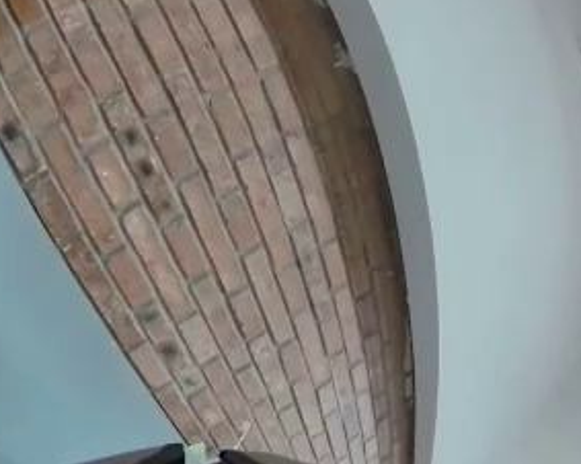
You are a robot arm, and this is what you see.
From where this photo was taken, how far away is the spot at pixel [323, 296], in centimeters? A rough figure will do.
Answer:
~74 cm.
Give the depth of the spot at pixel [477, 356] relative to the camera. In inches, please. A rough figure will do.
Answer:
~35 in.
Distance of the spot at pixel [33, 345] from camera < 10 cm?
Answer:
Nope.
